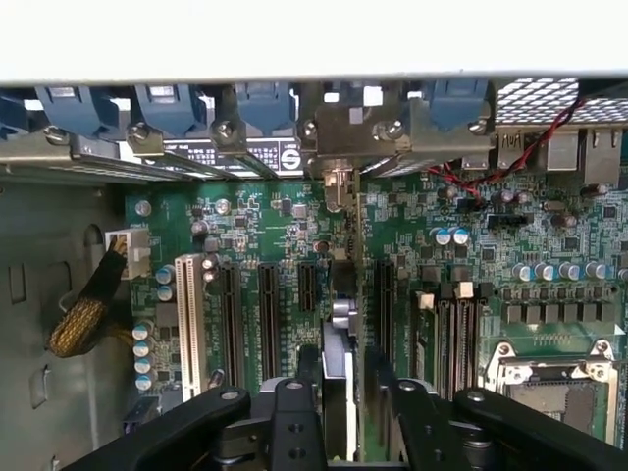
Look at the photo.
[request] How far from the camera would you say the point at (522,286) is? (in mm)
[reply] 210 mm
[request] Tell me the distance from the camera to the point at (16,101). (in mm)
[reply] 84 mm
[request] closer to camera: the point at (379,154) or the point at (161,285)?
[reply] the point at (379,154)
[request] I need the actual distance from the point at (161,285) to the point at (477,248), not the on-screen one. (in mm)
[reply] 170 mm
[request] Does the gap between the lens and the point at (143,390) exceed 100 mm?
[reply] yes
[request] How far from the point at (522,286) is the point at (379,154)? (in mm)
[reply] 157 mm
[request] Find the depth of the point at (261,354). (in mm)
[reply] 209 mm
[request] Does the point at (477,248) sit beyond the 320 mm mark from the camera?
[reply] no
